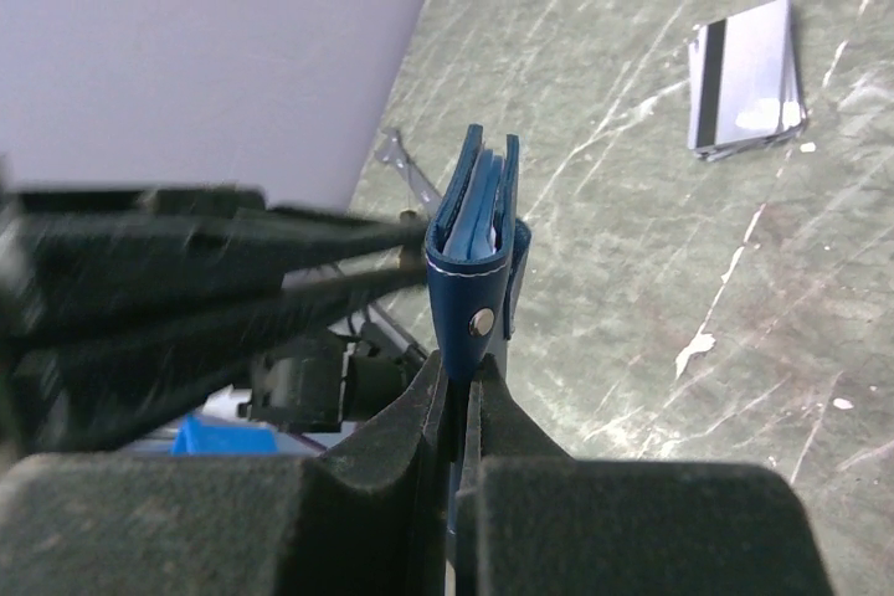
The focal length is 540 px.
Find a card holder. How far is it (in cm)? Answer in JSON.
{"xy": [477, 245], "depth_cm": 11.0}
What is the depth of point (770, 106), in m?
0.311
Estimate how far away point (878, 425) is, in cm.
25.7
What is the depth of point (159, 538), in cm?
3.0
